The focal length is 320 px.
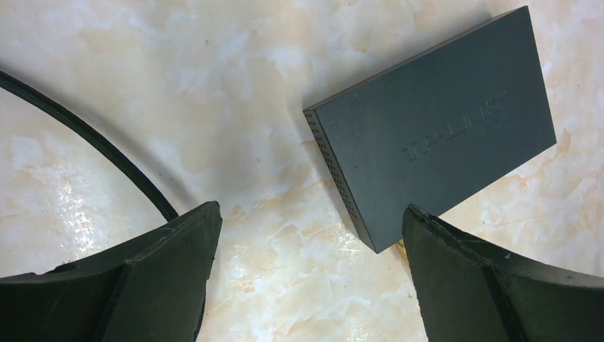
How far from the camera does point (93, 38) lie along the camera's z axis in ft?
0.533

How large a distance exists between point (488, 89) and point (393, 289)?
0.155 metres

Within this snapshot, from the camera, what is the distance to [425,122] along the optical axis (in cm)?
19.1

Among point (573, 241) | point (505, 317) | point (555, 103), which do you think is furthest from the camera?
point (573, 241)

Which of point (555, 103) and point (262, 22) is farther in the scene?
point (555, 103)

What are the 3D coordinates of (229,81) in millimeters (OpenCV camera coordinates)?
(-42, -52, 182)

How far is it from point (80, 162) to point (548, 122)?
29.9 cm

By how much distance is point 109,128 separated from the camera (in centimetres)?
17.1

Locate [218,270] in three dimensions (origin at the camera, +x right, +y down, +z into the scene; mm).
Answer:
(-53, 63, 198)

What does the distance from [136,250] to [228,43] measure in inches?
5.15

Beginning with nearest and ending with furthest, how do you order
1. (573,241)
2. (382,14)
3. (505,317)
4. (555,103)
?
(505,317), (382,14), (555,103), (573,241)

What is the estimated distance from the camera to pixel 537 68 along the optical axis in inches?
8.16

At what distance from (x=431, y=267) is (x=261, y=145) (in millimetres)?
119

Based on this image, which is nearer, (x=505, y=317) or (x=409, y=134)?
(x=505, y=317)

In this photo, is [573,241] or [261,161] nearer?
[261,161]

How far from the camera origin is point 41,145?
16.4cm

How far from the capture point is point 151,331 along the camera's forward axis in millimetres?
87

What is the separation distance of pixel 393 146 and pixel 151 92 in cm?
14.0

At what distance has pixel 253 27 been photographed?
0.595ft

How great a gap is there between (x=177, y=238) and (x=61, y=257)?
0.119 metres

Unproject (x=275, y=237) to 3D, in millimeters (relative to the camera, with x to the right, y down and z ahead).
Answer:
(-17, 43, 204)

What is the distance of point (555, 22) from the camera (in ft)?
0.776

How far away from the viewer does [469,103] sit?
0.197m
